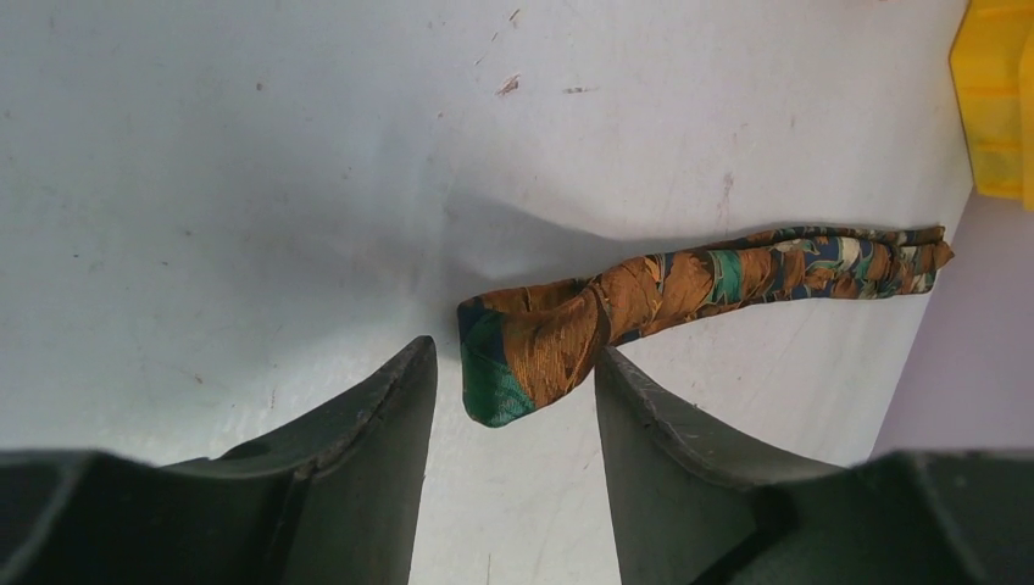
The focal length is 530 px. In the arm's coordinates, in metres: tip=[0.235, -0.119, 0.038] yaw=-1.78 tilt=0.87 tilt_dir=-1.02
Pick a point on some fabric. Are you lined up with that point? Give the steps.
Fabric: pixel (537, 329)
Where the gripper would land if lowered vertically: (512, 355)
Error right in the image ≈ 0.011 m
Error up in the image ≈ 0.004 m
Image right, in the arm's axes = (cos(yaw), sin(yaw)) = (cos(-1.78), sin(-1.78)) = (-0.208, -0.978)
Image up, in the arm's axes = (-sin(yaw), cos(yaw)) = (0.978, -0.208)
Move = error right × image right + error up × image up = 0.011 × (-0.208, -0.978) + 0.004 × (0.978, -0.208) = (0.002, -0.012) m
Target = tip + move = (0.235, -0.119) + (0.002, -0.012) = (0.237, -0.131) m
Distance to move = √(0.002² + (-0.012)²) = 0.012 m
Lined up (within 0.02 m)? 0.012 < 0.02, so yes
